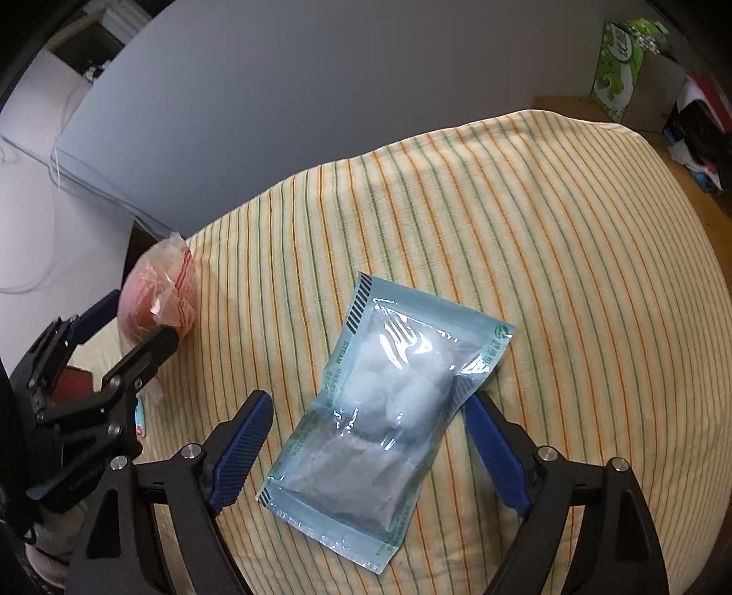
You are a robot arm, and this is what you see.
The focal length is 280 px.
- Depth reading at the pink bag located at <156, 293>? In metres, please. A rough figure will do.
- It's roughly 0.14 m from the lens.
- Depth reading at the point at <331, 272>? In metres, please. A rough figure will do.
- It's roughly 0.15 m from the lens.
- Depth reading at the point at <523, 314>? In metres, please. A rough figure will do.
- It's roughly 0.12 m from the lens.
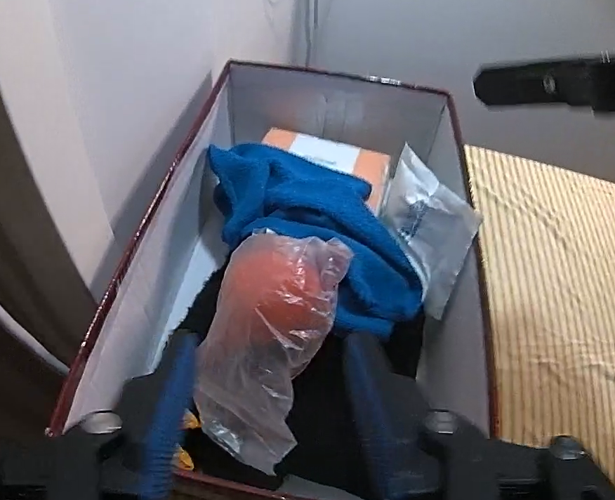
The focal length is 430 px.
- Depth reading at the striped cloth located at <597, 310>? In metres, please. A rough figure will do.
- It's roughly 0.31 m from the lens.
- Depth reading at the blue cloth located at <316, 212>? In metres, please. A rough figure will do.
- It's roughly 0.25 m from the lens.
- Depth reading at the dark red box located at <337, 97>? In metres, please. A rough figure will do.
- It's roughly 0.31 m from the lens.
